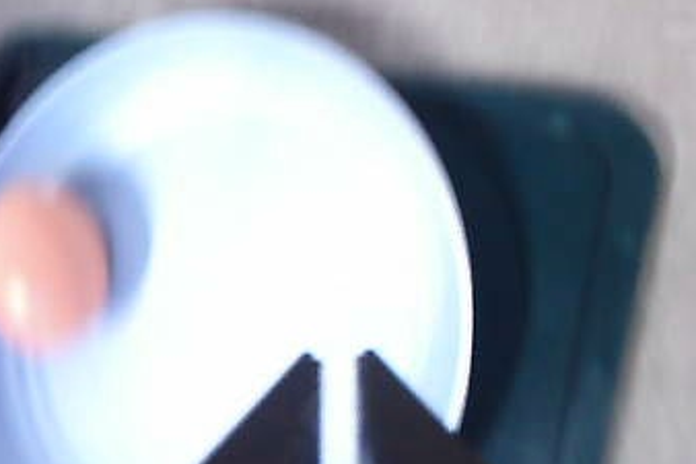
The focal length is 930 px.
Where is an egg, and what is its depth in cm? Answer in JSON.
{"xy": [40, 246], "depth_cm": 30.2}
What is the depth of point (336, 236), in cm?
30.0
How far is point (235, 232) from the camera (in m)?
0.317
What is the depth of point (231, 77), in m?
0.315
